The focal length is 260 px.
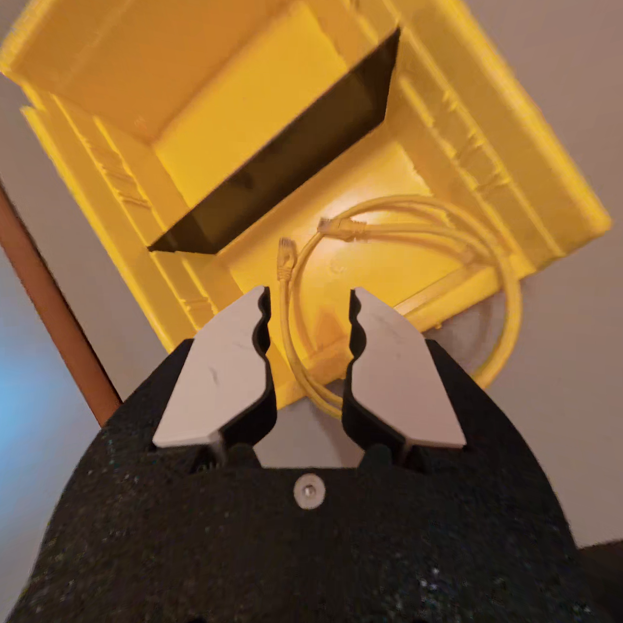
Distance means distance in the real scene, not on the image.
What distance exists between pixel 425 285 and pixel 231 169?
204mm

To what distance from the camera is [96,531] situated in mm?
47

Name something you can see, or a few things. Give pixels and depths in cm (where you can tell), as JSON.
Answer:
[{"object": "coiled yellow cord", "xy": [388, 228]}, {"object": "black divider", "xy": [276, 158], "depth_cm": 17.4}, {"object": "yellow bin", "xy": [472, 101], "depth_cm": 12.4}]

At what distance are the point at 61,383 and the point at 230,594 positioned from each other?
37.8cm

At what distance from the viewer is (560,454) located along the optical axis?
0.677 ft

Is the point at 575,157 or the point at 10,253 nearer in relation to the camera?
the point at 575,157

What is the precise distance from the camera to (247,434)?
2.71 inches

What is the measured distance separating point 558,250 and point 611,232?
0.108 m

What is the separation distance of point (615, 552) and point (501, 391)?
0.178 metres

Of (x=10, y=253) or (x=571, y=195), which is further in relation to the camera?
(x=10, y=253)

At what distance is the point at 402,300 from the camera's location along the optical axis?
22.1cm

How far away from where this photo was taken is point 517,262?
0.156 meters

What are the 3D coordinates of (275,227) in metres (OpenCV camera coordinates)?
(-0.033, -0.077, 0.242)

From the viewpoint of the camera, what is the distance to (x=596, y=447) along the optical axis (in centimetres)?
20.0

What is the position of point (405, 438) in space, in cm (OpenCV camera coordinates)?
(2.2, 3.0, 6.2)

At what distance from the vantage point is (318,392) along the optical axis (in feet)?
0.594

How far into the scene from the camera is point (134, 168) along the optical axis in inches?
8.65

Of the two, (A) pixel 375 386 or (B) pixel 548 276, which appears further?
(B) pixel 548 276
